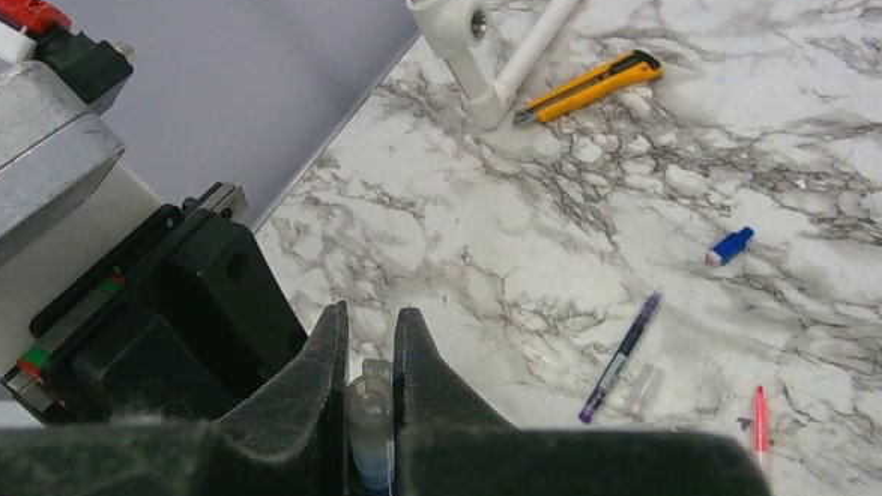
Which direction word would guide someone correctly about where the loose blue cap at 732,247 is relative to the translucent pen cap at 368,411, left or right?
Right.
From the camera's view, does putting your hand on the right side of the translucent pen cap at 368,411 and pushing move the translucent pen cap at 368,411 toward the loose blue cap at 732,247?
No.
